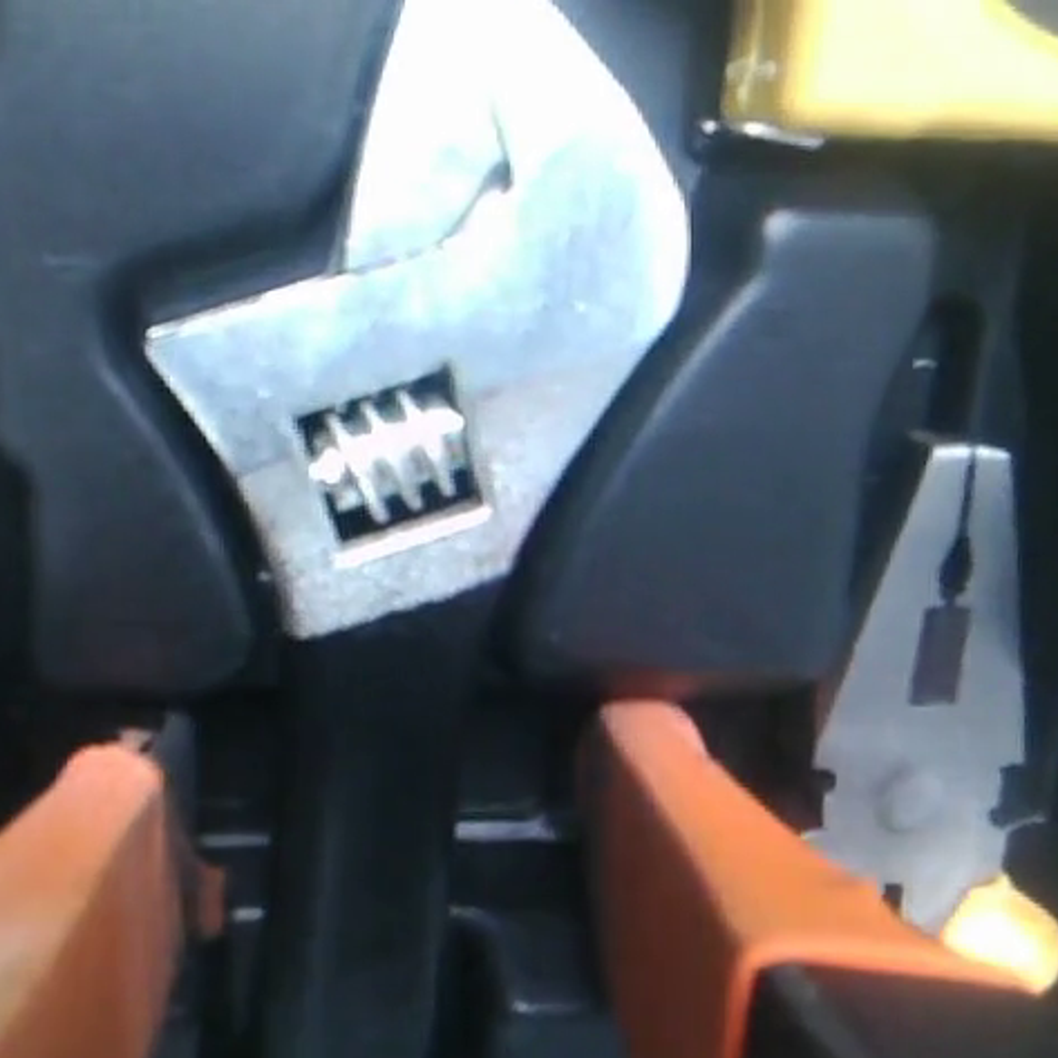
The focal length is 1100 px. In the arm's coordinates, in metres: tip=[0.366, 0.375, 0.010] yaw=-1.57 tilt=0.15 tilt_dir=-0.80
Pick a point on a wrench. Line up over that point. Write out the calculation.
Wrench: pixel (408, 428)
Going straight down, the gripper lands at: (398, 783)
Offset right in the image ≈ -0.001 m
Offset up in the image ≈ 0.042 m
Image right, in the arm's axes = (cos(yaw), sin(yaw)) = (cos(-1.57), sin(-1.57)) = (0.001, -1.000)
Image up, in the arm's axes = (-sin(yaw), cos(yaw)) = (1.000, 0.001)
Move = offset right × image right + offset up × image up = -0.001 × (0.001, -1.000) + 0.042 × (1.000, 0.001) = (0.042, 0.001) m
New position = tip + move = (0.366, 0.375) + (0.042, 0.001) = (0.408, 0.376) m
Distance to move = √(0.042² + 0.001²) = 0.042 m
Lined up before moving (within 0.02 m)? 0.042 ≥ 0.02, so no
